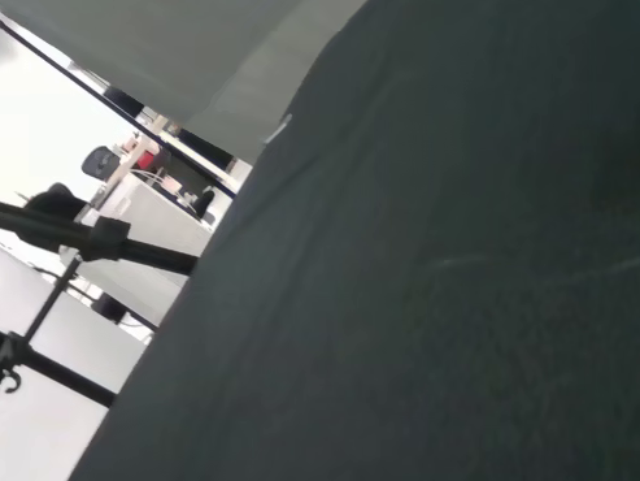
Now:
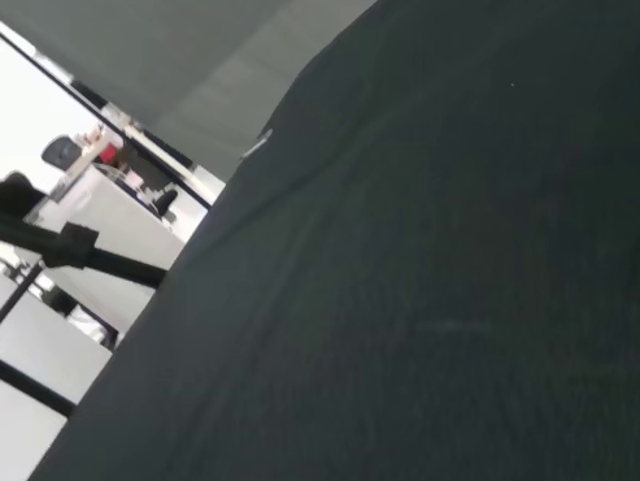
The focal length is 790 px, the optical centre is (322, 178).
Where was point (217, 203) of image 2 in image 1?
[242, 189]
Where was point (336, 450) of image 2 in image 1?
[347, 387]
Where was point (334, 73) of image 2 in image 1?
[347, 52]
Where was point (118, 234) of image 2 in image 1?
[159, 236]
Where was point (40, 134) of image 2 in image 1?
[79, 146]
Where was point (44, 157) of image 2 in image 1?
[84, 169]
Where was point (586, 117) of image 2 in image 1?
[570, 57]
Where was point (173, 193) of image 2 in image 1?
[210, 194]
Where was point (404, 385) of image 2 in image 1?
[406, 321]
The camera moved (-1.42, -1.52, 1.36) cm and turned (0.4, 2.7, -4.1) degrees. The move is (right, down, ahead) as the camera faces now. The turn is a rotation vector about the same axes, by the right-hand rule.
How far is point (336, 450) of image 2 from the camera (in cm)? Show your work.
In image 1: (347, 387)
Lens distortion: small
With the camera's turn undone = (347, 387) rotated by (-0.4, -2.7, 4.1) degrees = (295, 393)
Parallax in y = 393 - 450 = -57 px
Pixels from centre = 393 - 178 = 215 px
Depth = (focal length * move down - pixels from centre * move ahead) / parallax = (790 * (-1.52) - 215 * 1.36) / (-57) = (-1200.8 - 292.4) / (-57) = -1493.2 / (-57) = 26.2 cm
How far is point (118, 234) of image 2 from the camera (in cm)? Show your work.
In image 1: (159, 236)
Lens distortion: small
With the camera's turn undone = (159, 236) rotated by (-0.4, -2.7, 4.1) degrees = (116, 229)
Parallax in y = 229 - 234 = -5 px, too small to triangulate
Depth by eye: about 251.7 cm
